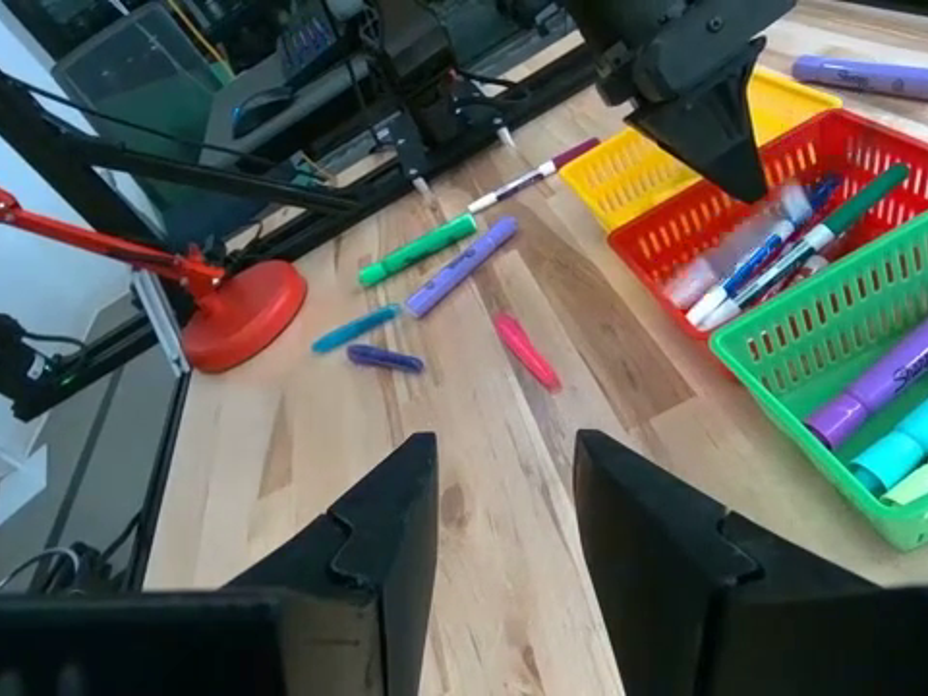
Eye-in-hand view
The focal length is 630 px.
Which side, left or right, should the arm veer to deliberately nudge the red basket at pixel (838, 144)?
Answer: right
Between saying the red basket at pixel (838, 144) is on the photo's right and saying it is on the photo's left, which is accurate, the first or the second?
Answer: the first
